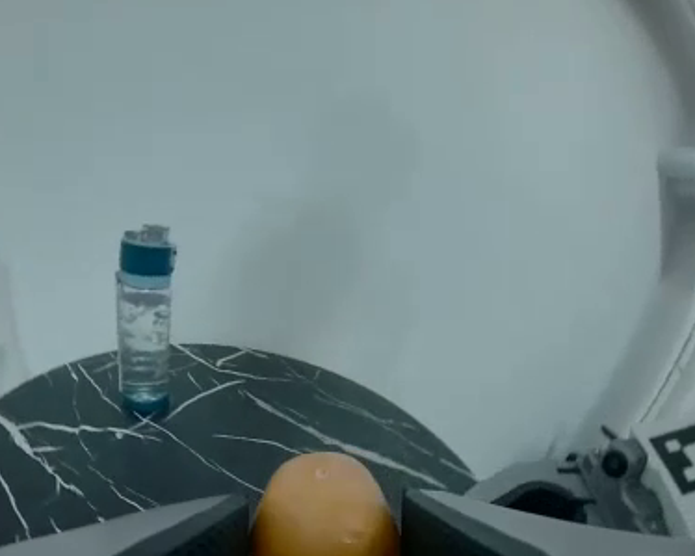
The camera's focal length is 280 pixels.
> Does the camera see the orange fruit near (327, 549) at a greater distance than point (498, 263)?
no
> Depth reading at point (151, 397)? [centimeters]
32.9
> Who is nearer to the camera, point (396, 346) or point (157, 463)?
point (157, 463)
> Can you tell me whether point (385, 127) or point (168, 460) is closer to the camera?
point (168, 460)
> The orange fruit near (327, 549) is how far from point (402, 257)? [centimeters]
65.6
